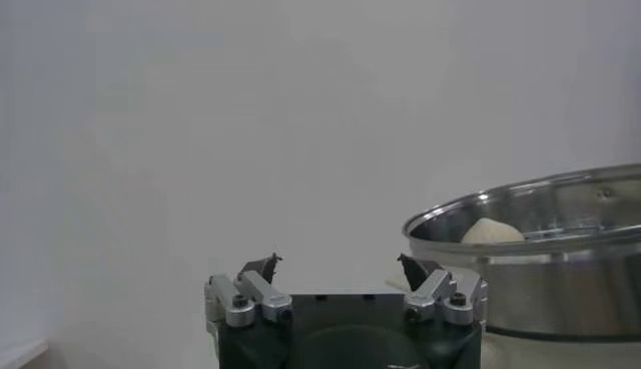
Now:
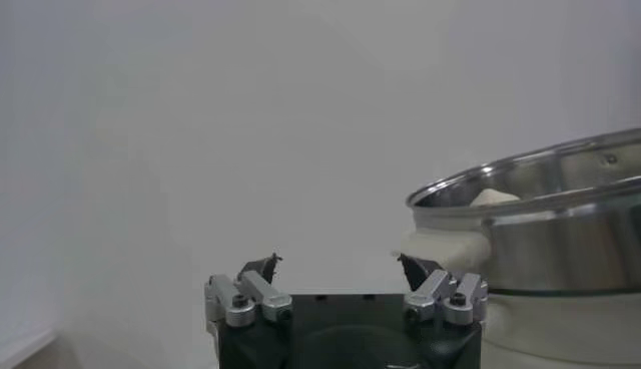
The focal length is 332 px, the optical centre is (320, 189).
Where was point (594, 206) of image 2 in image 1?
[590, 252]
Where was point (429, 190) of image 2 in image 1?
[425, 216]
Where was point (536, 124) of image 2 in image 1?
[534, 148]
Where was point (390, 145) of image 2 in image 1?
[388, 164]
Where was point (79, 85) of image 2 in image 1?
[80, 94]
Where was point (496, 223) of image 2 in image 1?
[491, 262]
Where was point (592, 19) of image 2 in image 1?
[591, 47]
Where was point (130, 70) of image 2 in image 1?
[132, 81]
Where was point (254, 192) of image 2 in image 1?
[251, 206]
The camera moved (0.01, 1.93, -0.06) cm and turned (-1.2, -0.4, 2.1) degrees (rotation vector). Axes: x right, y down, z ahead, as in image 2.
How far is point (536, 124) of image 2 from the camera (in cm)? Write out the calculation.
Match in image 1: (534, 148)
Lens distortion: small
With the camera's turn undone = (534, 148) rotated by (1.2, 0.4, -2.1) degrees = (536, 133)
Disparity in y = 133 − 124 = 9 px, too small to triangulate
Estimated depth ≈ 71.8 cm
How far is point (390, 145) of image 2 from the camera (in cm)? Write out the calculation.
Match in image 1: (388, 164)
Lens distortion: small
With the camera's turn undone = (388, 164) rotated by (1.2, 0.4, -2.1) degrees = (389, 154)
Disparity in y = 154 − 145 = 9 px, too small to triangulate
Estimated depth ≈ 66.1 cm
